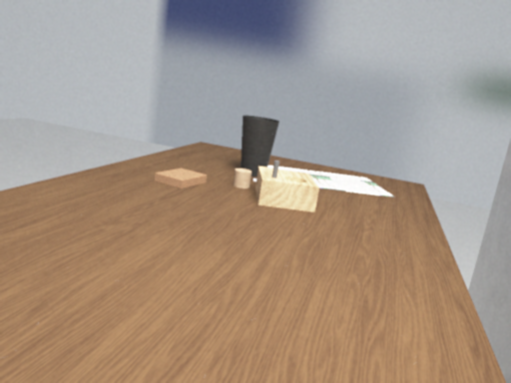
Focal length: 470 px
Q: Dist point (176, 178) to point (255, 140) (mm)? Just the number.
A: 252
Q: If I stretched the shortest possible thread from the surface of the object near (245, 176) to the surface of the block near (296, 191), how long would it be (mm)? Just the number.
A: 14
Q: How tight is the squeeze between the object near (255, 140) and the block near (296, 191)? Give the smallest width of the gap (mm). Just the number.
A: 114
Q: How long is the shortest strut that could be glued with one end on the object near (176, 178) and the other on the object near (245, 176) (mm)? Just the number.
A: 59
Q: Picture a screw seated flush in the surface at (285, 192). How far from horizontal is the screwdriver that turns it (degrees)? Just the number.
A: 0
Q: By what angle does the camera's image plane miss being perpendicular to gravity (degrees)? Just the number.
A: 76
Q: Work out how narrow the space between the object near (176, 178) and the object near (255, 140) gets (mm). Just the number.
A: 157
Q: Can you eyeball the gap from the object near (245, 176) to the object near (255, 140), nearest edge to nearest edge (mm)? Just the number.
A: 93
